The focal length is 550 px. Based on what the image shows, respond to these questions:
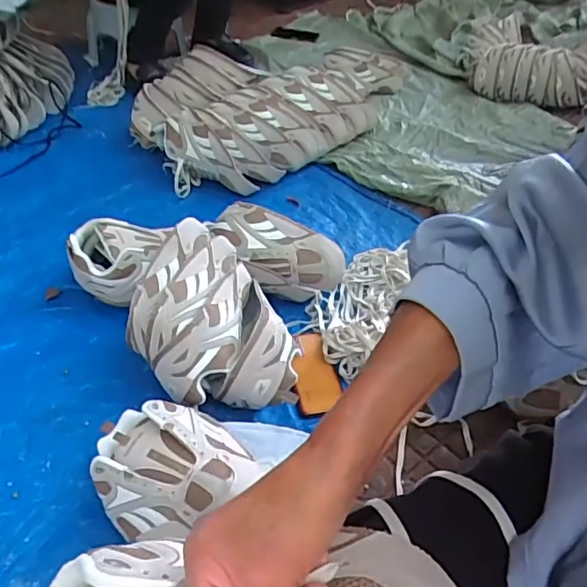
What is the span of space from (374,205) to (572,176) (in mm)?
972

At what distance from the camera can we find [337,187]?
1.304 m

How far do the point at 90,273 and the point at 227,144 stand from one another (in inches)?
18.30

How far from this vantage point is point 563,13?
2.253 metres

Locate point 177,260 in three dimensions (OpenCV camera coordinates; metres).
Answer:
(-0.175, -0.050, 0.829)

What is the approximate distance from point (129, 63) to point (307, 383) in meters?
1.136

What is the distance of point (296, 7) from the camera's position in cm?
207.4

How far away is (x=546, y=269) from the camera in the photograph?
1.071ft

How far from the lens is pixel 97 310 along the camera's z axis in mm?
991

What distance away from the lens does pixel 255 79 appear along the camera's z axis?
134.8 cm

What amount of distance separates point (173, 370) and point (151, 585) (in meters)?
0.491

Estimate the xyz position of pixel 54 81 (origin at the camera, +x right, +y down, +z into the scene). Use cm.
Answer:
(-64.5, -57.4, 147.7)

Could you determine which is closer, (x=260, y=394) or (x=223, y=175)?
(x=260, y=394)

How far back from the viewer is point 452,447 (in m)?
0.411

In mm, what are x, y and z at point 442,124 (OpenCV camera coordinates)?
(420, -477, 1542)

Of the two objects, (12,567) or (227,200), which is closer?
(12,567)

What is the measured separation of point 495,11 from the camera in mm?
2187

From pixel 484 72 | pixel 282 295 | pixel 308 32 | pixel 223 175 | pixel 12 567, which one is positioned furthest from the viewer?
pixel 308 32

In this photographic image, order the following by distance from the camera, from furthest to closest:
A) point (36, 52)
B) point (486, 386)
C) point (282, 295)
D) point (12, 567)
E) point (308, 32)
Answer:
1. point (308, 32)
2. point (36, 52)
3. point (282, 295)
4. point (12, 567)
5. point (486, 386)

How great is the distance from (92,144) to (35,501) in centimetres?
94.6

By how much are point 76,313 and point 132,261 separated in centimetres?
15.8

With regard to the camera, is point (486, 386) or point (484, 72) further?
point (484, 72)

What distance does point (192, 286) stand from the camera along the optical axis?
79.7 centimetres
